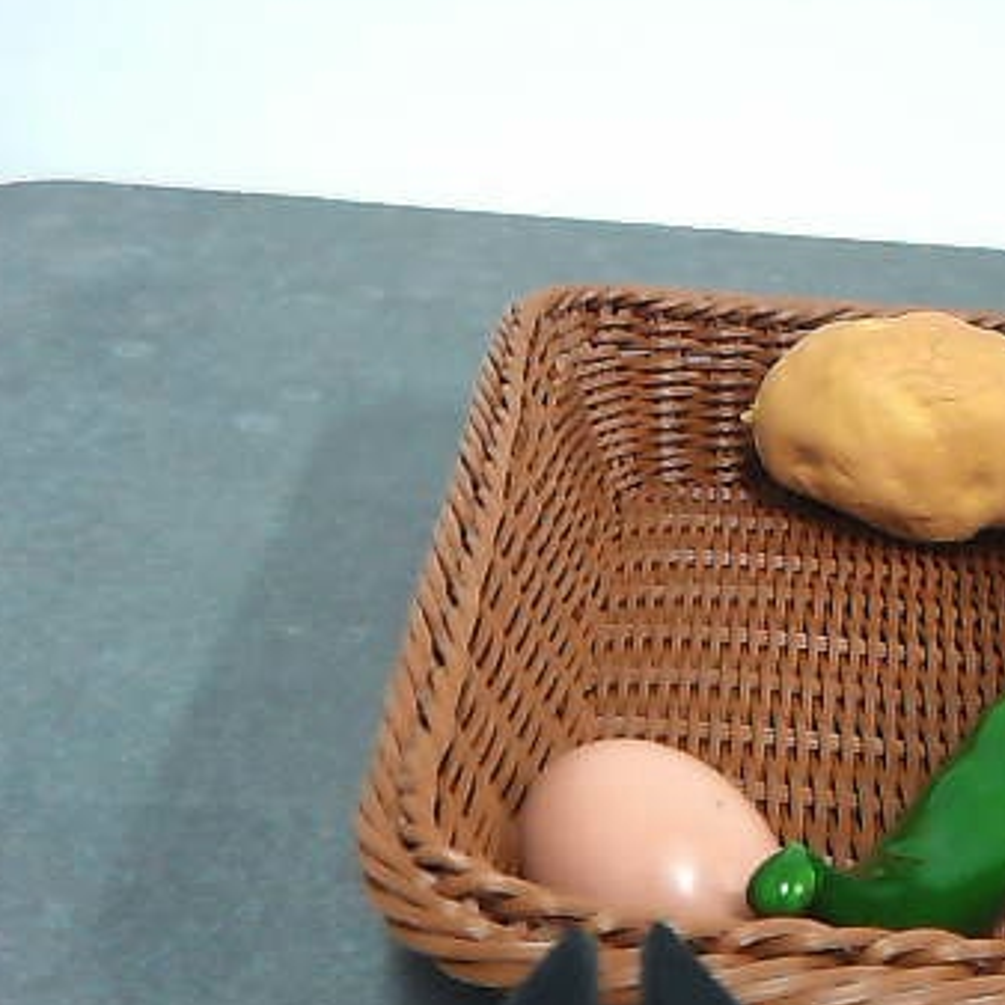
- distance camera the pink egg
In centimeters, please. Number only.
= 24.2
